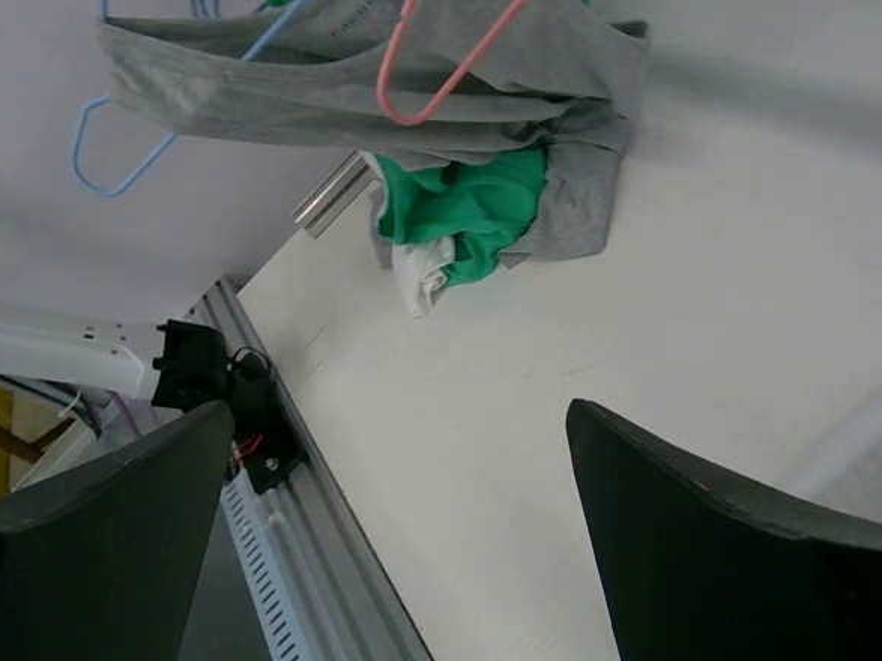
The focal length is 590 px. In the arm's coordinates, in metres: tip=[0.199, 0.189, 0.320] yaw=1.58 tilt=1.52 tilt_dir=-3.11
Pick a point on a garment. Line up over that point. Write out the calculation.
Garment: pixel (556, 84)
Where the gripper would land: (670, 621)
Error right in the image ≈ 0.039 m, ignoring height (the point only appears left of the landing spot because of the viewpoint)
Error up in the image ≈ 0.374 m
Image right, in the arm's axes = (cos(yaw), sin(yaw)) = (cos(1.58), sin(1.58)) = (-0.009, 1.000)
Image up, in the arm's axes = (-sin(yaw), cos(yaw)) = (-1.000, -0.009)
Move = error right × image right + error up × image up = 0.039 × (-0.009, 1.000) + 0.374 × (-1.000, -0.009) = (-0.374, 0.036) m
Goal = tip + move = (0.199, 0.189) + (-0.374, 0.036) = (-0.175, 0.225) m
Distance to move = √((-0.374)² + 0.036²) = 0.376 m
Lined up before the move (within 0.02 m)? 0.376 ≥ 0.02, so no
